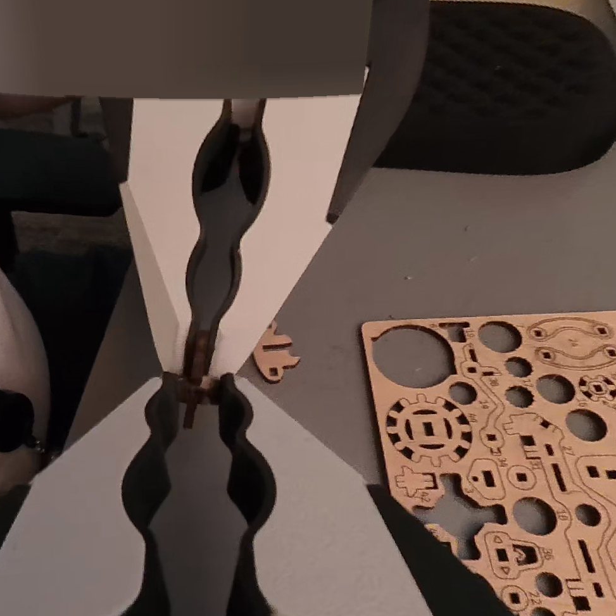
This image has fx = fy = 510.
- Which is closest to the camera between the spot at pixel (571,166) and the spot at pixel (61,232)?
= spot at pixel (571,166)
- i need the depth for the spot at pixel (110,330)
Report lengths in centimeters. Leave out the unit.
= 21.1
- The spot at pixel (598,502) is how far from the camera? Report lengths in centimeters. Leave out the unit.
= 17.9
- Can you tell how far the spot at pixel (590,88) is from the camera? Report lengths in centimeters. Leave out the unit.
= 30.6
- How distant is the spot at pixel (571,166) from the spot at pixel (598,502)? Report lengths in centimeters. Leave out the unit.
= 17.4
- Estimate how far from the lens the spot at pixel (52,322) is. Report lengths in centimeters. Leave out the unit.
= 36.6
